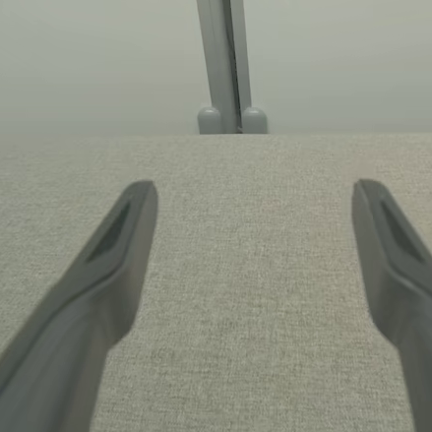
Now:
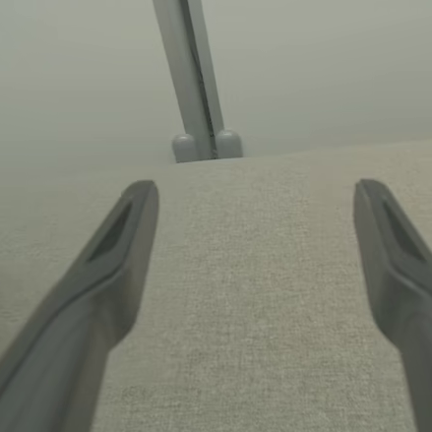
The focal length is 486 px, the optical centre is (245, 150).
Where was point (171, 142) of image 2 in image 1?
[197, 114]
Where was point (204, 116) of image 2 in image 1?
[232, 92]
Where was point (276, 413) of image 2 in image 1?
[307, 389]
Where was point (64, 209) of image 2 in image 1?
[94, 169]
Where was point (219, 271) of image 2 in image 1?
[251, 243]
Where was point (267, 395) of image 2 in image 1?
[298, 370]
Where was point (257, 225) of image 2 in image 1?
[290, 202]
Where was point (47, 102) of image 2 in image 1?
[77, 64]
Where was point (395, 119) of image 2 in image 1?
[425, 111]
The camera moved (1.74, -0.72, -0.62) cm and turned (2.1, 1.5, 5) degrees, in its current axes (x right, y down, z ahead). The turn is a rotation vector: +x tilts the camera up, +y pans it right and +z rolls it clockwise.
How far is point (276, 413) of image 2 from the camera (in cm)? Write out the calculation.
In image 1: (307, 389)
Lens distortion: small
With the camera's turn undone = (307, 389) rotated by (-2.1, -1.5, -5) degrees = (317, 405)
Disparity in x = 317 - 276 = 41 px
Pixels from centre = 317 - 245 = 72 px
Depth = (focal length · move right - pixels from centre · move ahead) / disparity = (486 · 1.74 - 72 · (-0.62)) / 41 = (845.64 - (-44.64)) / 41 = 890.28 / 41 = 21.7 cm
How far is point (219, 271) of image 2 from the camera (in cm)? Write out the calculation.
In image 1: (251, 243)
Lens distortion: small
With the camera's turn undone = (251, 243) rotated by (-2.1, -1.5, -5) degrees = (247, 261)
Disparity in x = 247 - 219 = 28 px
Pixels from centre = 247 - 245 = 2 px
Depth = (focal length · move right - pixels from centre · move ahead) / disparity = (486 · 1.74 - 2 · (-0.62)) / 28 = (845.64 - (-1.24)) / 28 = 846.88 / 28 = 30.2 cm
